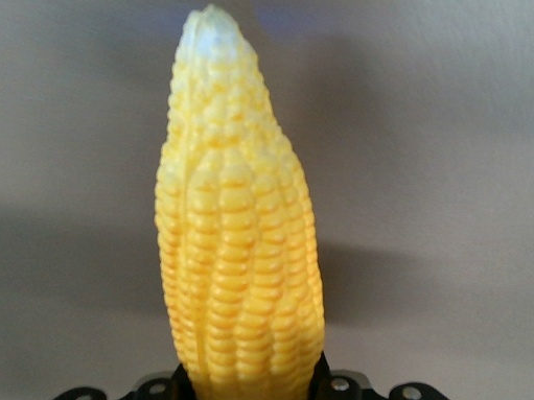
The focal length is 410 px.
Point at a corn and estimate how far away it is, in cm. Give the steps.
Position in the image: (242, 288)
Endpoints: (158, 239), (314, 220)
Size in the image = √((314 − 158)² + (239 − 220)²) = 157 px
Physical size ≈ 4.0 cm
Depth = focal length × physical size / size in the image = 410 × 4.0 / 157 = 10.4 cm
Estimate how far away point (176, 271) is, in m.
0.103
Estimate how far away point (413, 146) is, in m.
0.134
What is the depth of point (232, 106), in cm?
9.3
